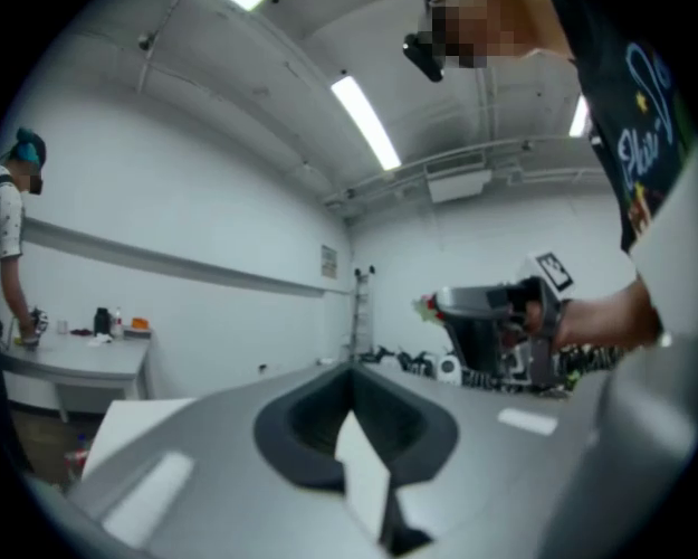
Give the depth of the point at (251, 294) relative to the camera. The range from the camera to the point at (251, 294) is 1.80 metres.
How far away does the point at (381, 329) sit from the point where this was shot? From where the picture was taken, the point at (381, 329) is about 2.99 metres away.
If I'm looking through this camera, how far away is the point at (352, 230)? The distance between the lens and the point at (352, 230) is 3.71 metres.
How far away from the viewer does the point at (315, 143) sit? From where the picture was taken, the point at (315, 143) is about 1.98 metres away.
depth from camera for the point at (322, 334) The depth of the point at (322, 334) is 2.69 metres.
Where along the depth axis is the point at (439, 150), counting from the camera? Measured from the camera, the point at (439, 150) is 2.17 metres away.
